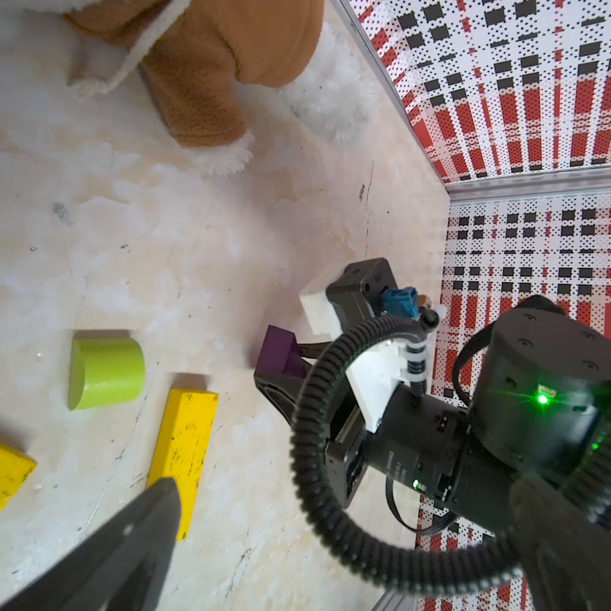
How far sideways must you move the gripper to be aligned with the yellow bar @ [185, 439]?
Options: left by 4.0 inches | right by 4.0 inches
left by 4.0 inches
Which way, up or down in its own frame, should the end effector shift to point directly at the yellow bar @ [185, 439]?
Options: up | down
down
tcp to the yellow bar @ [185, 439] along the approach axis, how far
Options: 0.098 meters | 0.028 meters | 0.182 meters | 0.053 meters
0.098 meters
